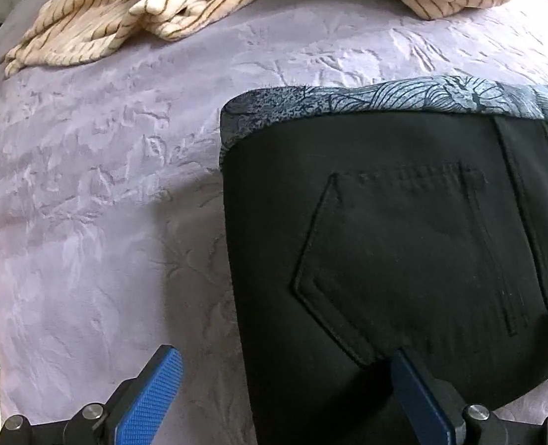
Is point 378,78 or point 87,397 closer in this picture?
point 87,397

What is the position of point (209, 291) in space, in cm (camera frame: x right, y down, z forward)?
(-4.1, 4.3, 18.9)

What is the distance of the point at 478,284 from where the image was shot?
0.395 ft

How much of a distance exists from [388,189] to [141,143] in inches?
7.64

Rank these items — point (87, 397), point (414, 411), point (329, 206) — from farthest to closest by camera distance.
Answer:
1. point (87, 397)
2. point (329, 206)
3. point (414, 411)

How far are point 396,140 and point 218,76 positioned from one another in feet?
0.572

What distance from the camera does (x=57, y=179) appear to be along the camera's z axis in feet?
0.759

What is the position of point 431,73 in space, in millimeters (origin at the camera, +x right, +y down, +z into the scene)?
(138, -140, 227)

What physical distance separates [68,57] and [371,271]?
1.513 ft

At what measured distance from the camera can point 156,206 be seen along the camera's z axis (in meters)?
0.212

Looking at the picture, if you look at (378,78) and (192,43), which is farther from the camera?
(192,43)

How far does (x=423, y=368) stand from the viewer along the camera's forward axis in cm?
8.8

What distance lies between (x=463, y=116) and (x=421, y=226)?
3.35 inches

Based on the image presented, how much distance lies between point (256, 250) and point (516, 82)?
0.301 meters

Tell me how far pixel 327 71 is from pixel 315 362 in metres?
0.225

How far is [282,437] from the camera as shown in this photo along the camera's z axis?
0.342 feet

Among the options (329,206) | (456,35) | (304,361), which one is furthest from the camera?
(456,35)

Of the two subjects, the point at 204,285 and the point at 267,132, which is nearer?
the point at 267,132

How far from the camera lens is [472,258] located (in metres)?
0.125

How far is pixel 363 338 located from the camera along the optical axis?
0.378 ft

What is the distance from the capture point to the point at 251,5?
0.305 metres

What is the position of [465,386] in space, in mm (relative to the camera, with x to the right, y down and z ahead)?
(88, 71, 104)

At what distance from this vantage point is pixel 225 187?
0.164m
